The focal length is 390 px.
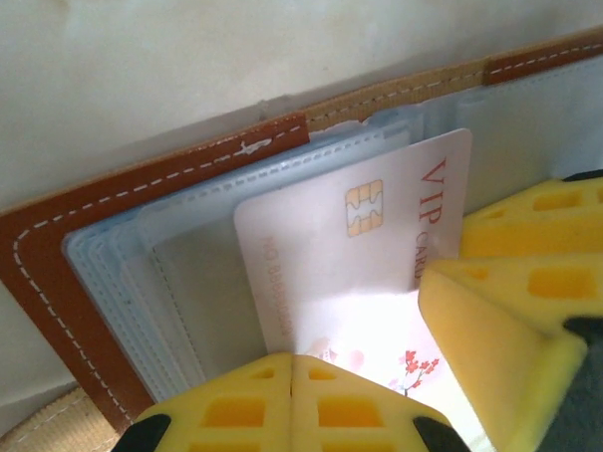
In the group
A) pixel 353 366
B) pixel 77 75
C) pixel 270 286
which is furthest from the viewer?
pixel 353 366

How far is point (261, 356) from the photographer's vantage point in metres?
0.09

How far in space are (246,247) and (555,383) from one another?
57mm

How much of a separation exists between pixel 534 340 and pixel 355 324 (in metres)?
0.04

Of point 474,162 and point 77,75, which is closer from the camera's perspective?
point 77,75

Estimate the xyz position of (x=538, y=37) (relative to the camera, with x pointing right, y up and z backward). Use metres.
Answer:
(0.060, 0.048, -0.102)

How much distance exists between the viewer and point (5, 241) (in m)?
0.06

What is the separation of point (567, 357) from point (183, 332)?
0.07 metres

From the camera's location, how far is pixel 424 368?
12.0 centimetres

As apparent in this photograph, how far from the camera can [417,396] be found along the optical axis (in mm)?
127

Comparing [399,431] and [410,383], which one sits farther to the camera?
[410,383]

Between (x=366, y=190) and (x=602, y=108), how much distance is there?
0.277 ft

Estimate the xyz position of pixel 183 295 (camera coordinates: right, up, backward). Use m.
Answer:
(-0.023, -0.013, -0.074)

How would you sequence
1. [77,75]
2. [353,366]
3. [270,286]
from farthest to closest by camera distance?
[353,366] > [270,286] > [77,75]

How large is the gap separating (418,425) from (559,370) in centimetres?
2.4

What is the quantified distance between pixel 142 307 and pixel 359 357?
0.06 metres

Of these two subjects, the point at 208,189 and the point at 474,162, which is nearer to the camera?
the point at 208,189

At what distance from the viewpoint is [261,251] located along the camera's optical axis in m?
0.08

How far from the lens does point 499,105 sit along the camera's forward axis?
0.307 feet

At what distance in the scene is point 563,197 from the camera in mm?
102

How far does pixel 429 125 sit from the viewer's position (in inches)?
3.34

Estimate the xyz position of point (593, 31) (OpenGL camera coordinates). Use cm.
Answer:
(7.8, 5.2, -10.7)

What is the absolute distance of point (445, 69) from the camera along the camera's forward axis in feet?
0.29
